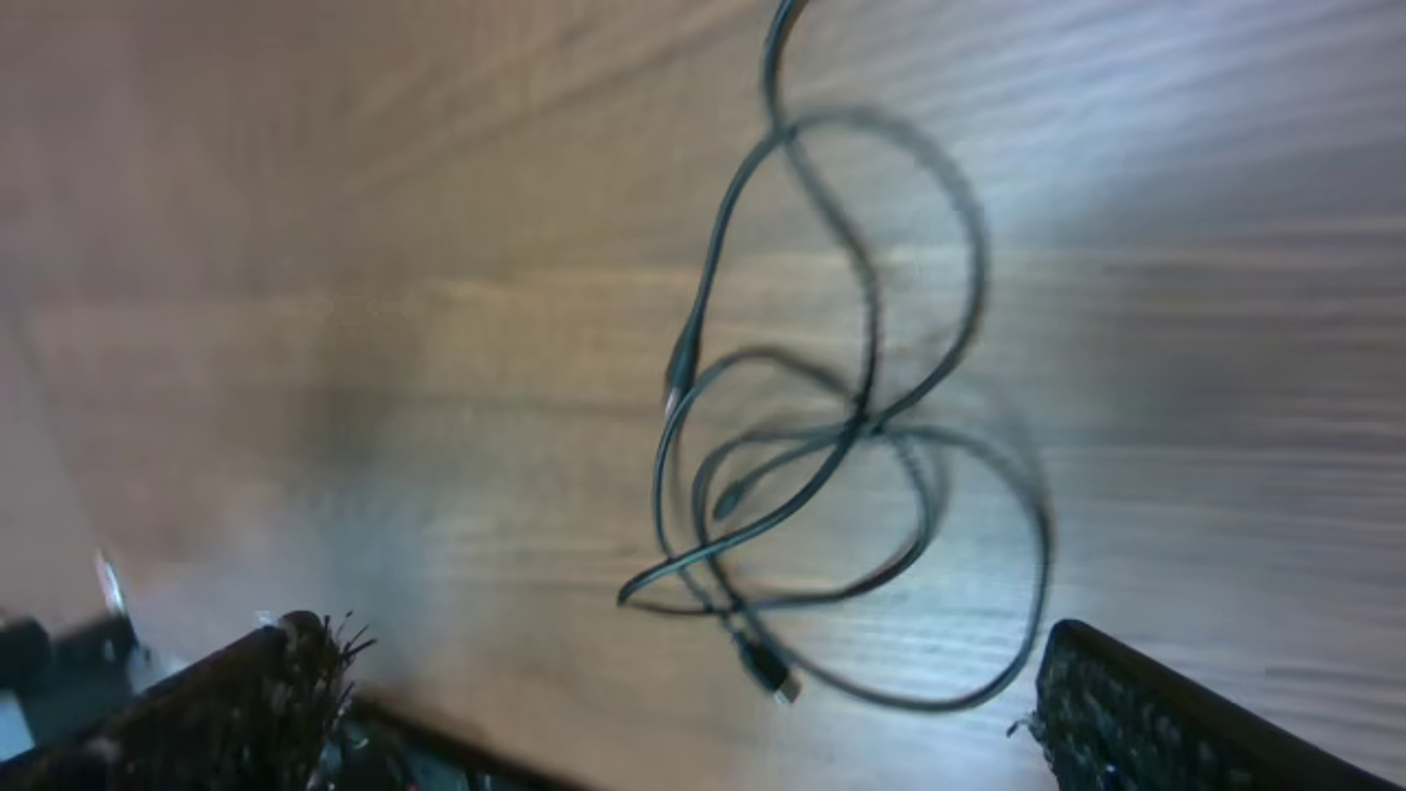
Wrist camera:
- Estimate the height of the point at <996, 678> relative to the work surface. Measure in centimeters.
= 0.0
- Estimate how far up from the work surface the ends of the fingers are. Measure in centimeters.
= 23.8
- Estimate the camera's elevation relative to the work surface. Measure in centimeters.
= 30.7
